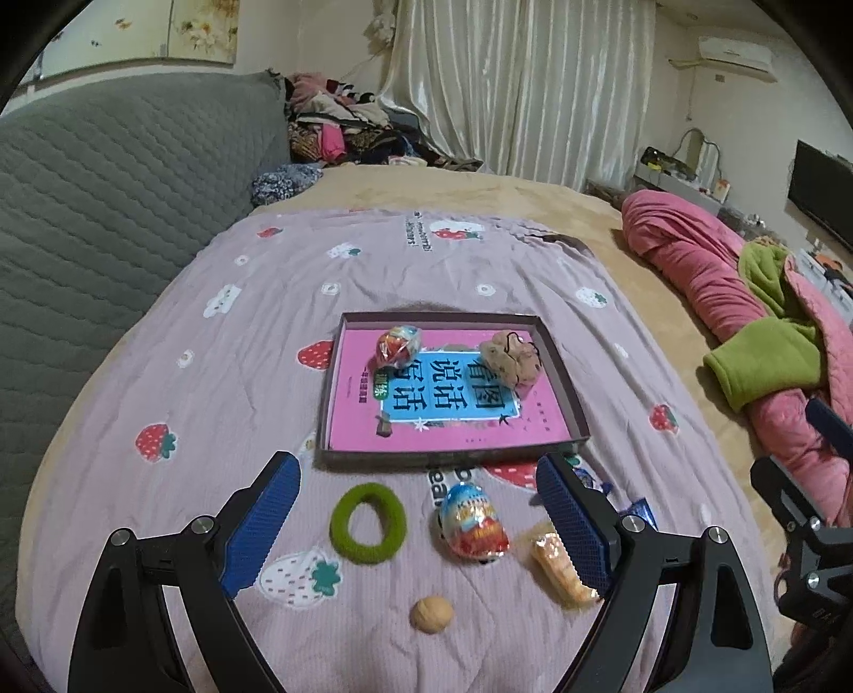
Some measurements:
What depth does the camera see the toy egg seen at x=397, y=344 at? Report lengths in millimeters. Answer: 410
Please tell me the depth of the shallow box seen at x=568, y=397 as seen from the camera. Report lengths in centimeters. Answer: 40.3
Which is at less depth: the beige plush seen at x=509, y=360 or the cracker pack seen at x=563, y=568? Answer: cracker pack
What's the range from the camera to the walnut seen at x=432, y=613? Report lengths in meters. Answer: 0.215
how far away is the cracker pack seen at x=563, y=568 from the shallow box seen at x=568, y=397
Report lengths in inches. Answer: 9.0
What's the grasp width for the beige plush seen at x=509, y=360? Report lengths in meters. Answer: 0.084
